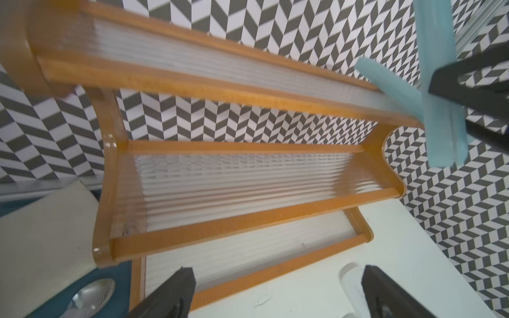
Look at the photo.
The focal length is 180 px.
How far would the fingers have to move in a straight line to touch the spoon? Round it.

approx. 29 cm

